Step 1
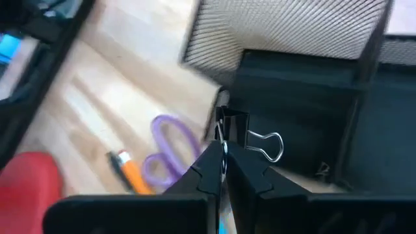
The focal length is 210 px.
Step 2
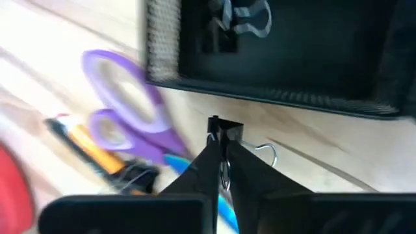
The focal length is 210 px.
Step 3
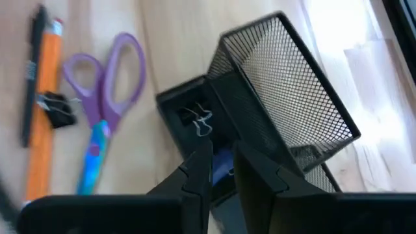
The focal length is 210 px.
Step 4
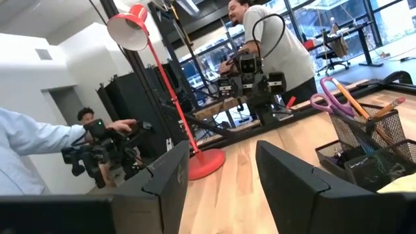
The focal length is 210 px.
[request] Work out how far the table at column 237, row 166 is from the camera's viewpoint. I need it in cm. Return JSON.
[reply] {"answer_cm": 58.1}
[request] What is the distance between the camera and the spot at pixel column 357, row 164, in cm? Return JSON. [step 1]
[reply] {"answer_cm": 16.3}
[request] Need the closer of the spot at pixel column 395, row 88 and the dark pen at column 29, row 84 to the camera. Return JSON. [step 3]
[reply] {"answer": "dark pen at column 29, row 84"}
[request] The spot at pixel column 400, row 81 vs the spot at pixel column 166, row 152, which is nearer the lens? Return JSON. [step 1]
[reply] {"answer": "spot at pixel column 400, row 81"}
